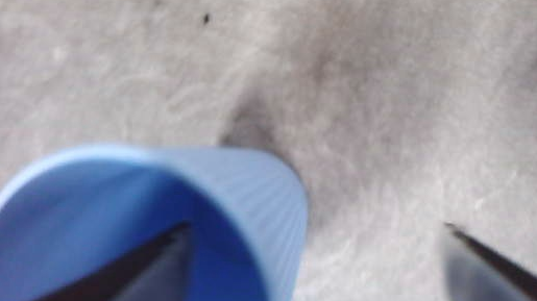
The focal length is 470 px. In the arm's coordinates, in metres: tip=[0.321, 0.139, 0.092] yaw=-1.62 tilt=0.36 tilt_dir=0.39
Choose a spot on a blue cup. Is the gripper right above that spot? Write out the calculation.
Blue cup: at (88, 204)
Going straight down, the gripper lands at: (350, 192)
Offset right in the image ≈ -0.083 m
Offset up in the image ≈ 0.003 m
Image right, in the arm's axes = (cos(yaw), sin(yaw)) = (cos(-1.62), sin(-1.62)) = (-0.049, -0.999)
Image up, in the arm's axes = (-sin(yaw), cos(yaw)) = (0.999, -0.049)
Move = offset right × image right + offset up × image up = -0.083 × (-0.049, -0.999) + 0.003 × (0.999, -0.049) = (0.007, 0.083) m
Goal = tip + move = (0.321, 0.139) + (0.007, 0.083) = (0.328, 0.222) m
Length of the move = √(0.007² + 0.083²) = 0.083 m
Lined up (within 0.02 m)? 0.083 ≥ 0.02, so no
